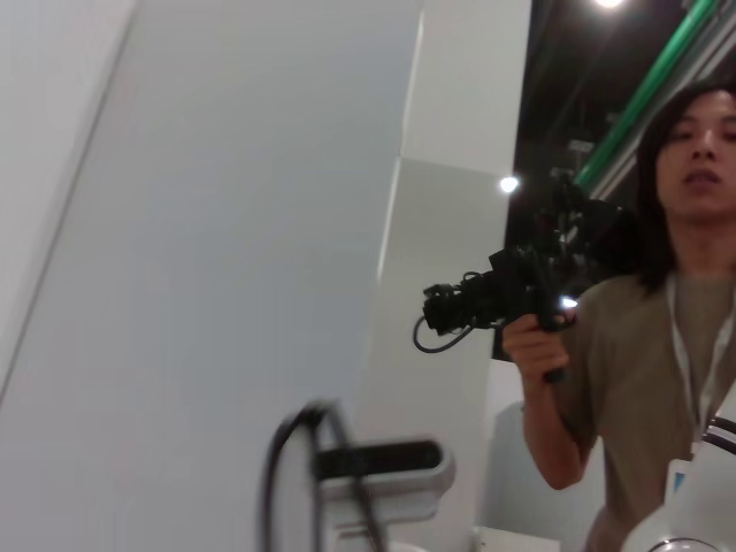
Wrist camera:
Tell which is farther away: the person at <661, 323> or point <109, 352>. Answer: the person at <661, 323>
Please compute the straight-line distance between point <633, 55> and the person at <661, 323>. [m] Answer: 3.51m
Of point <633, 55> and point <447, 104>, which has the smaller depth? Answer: point <447, 104>
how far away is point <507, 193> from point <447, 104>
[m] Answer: 0.35m
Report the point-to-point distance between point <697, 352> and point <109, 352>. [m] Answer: 0.78m
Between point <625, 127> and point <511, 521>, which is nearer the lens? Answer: point <511, 521>
